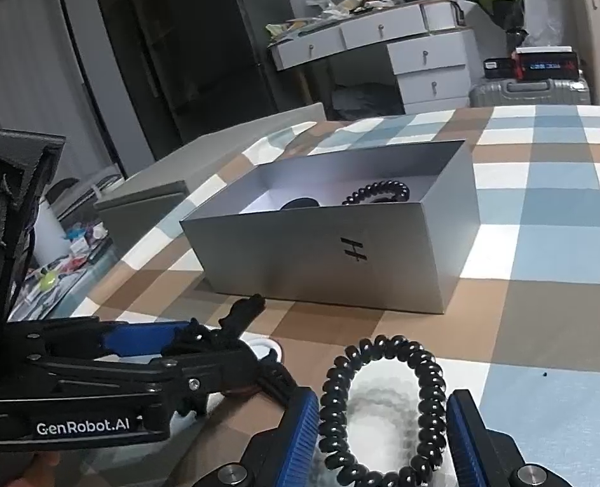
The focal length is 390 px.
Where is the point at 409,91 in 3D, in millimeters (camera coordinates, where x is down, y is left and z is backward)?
(-716, -471, -1672)

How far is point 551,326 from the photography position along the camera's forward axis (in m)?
0.152

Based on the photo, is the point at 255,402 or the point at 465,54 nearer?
the point at 255,402

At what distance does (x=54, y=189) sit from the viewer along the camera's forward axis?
1.931 meters

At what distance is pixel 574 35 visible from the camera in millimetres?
1407

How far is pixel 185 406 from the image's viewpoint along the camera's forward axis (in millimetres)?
192

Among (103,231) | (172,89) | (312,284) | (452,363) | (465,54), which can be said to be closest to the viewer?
(452,363)

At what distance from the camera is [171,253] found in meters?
0.426

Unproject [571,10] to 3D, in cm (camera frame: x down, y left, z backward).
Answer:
(-125.8, -124.2, -136.6)

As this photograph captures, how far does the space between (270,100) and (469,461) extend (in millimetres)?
2147

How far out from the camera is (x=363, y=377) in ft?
0.564

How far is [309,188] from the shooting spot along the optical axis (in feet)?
1.041

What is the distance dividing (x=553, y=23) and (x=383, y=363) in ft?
5.809

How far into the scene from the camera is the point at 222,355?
0.553 ft

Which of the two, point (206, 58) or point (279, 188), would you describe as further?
point (206, 58)

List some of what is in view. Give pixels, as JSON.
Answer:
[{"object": "black spiral hair tie", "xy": [425, 385]}]

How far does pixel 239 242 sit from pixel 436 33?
164.5cm

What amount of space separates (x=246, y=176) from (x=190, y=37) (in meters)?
2.196
